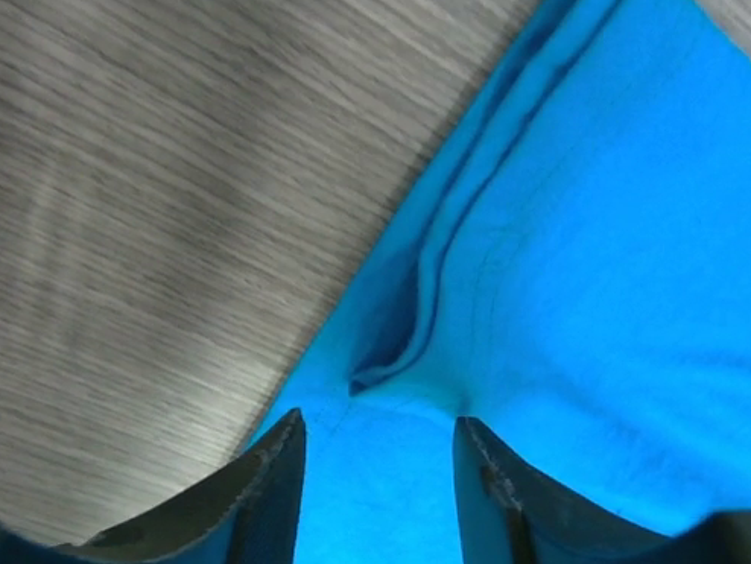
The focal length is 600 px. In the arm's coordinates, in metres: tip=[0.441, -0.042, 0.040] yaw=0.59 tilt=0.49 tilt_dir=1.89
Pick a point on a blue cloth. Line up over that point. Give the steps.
Blue cloth: at (628, 272)
Where the gripper would land: (375, 388)
Offset right in the image: about 0.071 m
Offset up in the image: about 0.031 m
Image right, in the arm's axes = (cos(yaw), sin(yaw)) = (cos(0.59), sin(0.59)) = (0.831, 0.556)
Image up, in the arm's axes = (-sin(yaw), cos(yaw)) = (-0.556, 0.831)
Move = offset right * image right + offset up * image up = 0.071 * (0.831, 0.556) + 0.031 * (-0.556, 0.831) = (0.042, 0.065) m
New position = tip + move = (0.441, -0.042) + (0.042, 0.065) = (0.483, 0.023) m
Length of the move = sqrt(0.042^2 + 0.065^2) = 0.077 m
Lined up before moving (within 0.02 m)? 0.077 >= 0.02, so no
